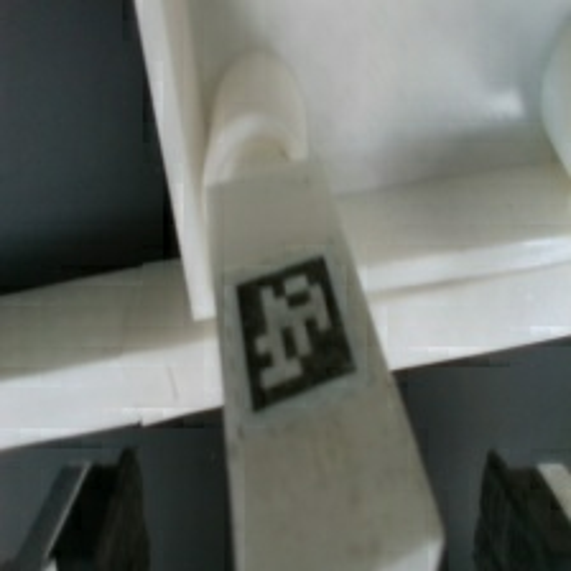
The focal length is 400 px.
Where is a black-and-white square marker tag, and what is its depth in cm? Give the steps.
Pixel: (294, 335)
Opposite edges: (246, 345), (339, 318)
Span in the image = √((339 - 246)² + (345 - 318)²) = 97 px
Physical span ≈ 1.9 cm
Depth = focal length × physical span / span in the image = 400 × 1.9 / 97 = 7.8 cm
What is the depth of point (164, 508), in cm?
23.0
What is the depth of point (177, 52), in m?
0.115
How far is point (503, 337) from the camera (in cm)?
15.0
